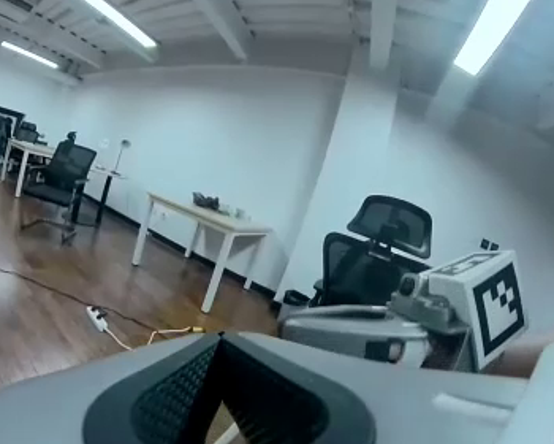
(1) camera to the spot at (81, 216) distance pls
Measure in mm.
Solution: 2636 millimetres
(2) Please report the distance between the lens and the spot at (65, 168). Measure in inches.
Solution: 73.5 inches
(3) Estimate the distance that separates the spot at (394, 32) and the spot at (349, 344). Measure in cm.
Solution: 293.4 centimetres
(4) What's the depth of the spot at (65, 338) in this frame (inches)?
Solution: 33.6 inches
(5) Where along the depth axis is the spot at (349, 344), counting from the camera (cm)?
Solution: 15.4 centimetres
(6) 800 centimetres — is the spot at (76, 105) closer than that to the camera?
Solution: Yes
